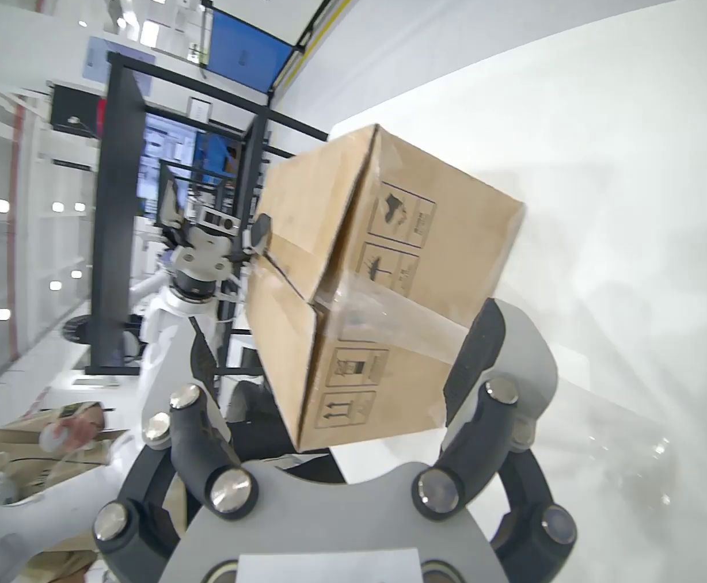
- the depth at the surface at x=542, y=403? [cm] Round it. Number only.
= 7
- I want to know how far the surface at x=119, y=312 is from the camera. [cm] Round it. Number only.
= 81
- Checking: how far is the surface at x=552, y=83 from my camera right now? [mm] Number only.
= 213
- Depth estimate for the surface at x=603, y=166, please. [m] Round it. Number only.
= 0.18
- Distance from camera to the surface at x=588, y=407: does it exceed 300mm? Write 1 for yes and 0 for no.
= 0
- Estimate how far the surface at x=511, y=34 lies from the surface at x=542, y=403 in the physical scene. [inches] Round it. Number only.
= 44
